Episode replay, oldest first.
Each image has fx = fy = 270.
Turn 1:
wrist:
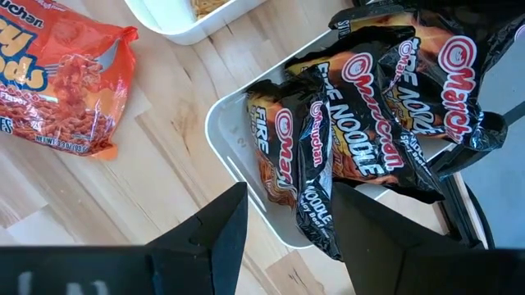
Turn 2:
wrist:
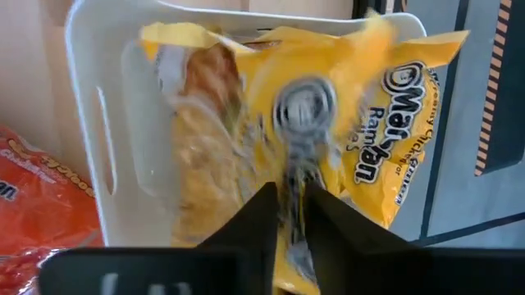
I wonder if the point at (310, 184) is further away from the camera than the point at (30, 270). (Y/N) N
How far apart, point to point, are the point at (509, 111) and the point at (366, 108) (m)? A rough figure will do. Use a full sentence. The straight-line distance between the point at (509, 111) and the point at (366, 108) is 2.19 m.
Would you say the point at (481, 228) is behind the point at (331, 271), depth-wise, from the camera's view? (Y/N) Y
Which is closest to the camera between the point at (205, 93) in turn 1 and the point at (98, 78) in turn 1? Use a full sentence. Comparing the point at (205, 93) in turn 1 with the point at (98, 78) in turn 1, the nearer to the camera is the point at (98, 78) in turn 1.
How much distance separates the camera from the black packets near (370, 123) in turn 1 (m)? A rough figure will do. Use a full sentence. The picture puts the black packets near (370, 123) in turn 1 at a depth of 0.20 m.
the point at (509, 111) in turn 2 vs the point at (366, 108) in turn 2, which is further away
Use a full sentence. Comparing how far the point at (509, 111) in turn 2 and the point at (366, 108) in turn 2 are from the camera, the farther is the point at (509, 111) in turn 2.
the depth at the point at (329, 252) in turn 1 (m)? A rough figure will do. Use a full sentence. The point at (329, 252) in turn 1 is at a depth of 0.20 m.
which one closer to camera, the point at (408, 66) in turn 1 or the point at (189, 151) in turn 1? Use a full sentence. Checking the point at (408, 66) in turn 1 against the point at (189, 151) in turn 1, the one with less depth is the point at (408, 66) in turn 1.
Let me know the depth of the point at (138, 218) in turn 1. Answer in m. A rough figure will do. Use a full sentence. From the look of it, the point at (138, 218) in turn 1 is 0.27 m from the camera.
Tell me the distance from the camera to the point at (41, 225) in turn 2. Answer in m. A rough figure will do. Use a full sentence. Measured from the camera, the point at (41, 225) in turn 2 is 0.15 m away.
